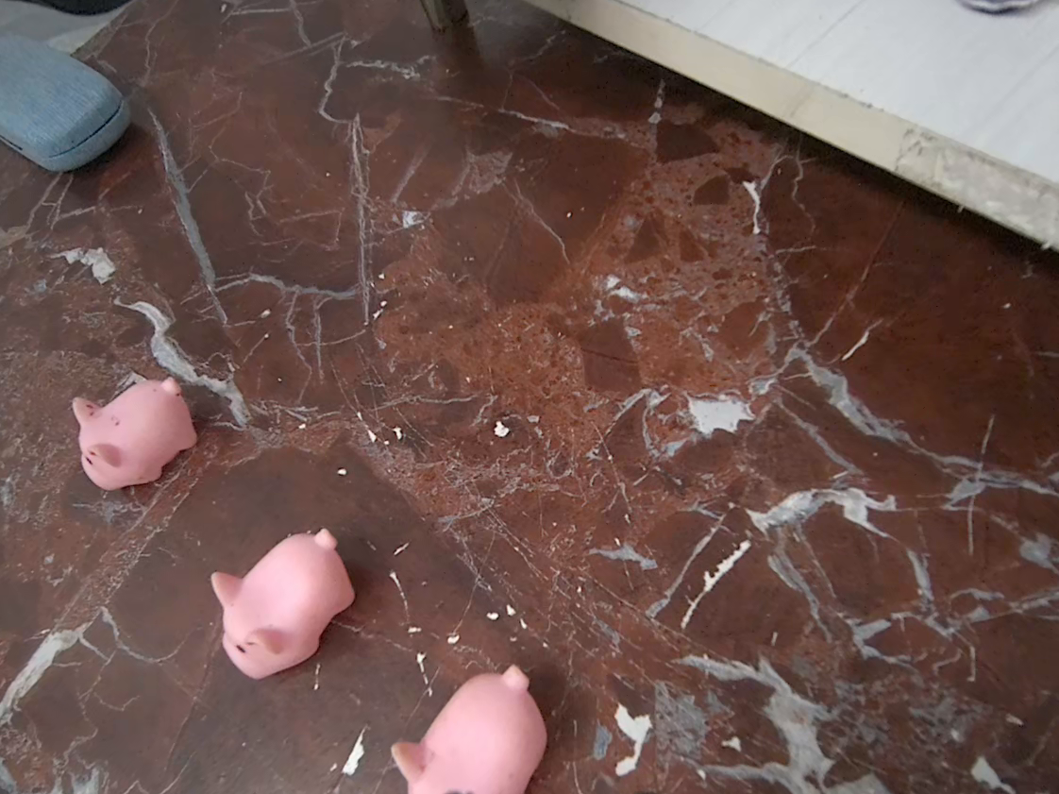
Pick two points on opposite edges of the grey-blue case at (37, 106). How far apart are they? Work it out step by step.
True size ≈ 6.3 cm
Edge pixels: (11, 147), (71, 55)
Apparent size = √((71 − 11)² + (147 − 55)²) = 110 px
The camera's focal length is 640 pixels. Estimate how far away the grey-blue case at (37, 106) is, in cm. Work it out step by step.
Depth = focal length × true size / apparent size = 640 × 6.3 / 110 = 36.7 cm
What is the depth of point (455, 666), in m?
0.205
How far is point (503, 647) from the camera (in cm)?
20.4
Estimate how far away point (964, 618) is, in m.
0.177
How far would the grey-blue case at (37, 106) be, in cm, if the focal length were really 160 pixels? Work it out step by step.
Depth = focal length × true size / apparent size = 160 × 6.3 / 110 = 9.2 cm
